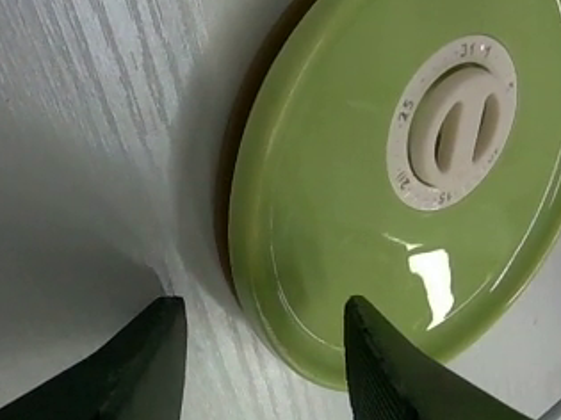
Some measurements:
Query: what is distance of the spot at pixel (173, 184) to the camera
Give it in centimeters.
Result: 14 centimeters
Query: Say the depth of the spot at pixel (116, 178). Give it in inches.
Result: 5 inches
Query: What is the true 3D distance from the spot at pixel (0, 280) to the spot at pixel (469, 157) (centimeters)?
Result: 11 centimeters
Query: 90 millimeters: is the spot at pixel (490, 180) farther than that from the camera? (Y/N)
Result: Y
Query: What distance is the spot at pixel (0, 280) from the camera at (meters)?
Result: 0.12 meters
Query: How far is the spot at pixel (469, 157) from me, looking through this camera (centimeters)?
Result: 17 centimeters
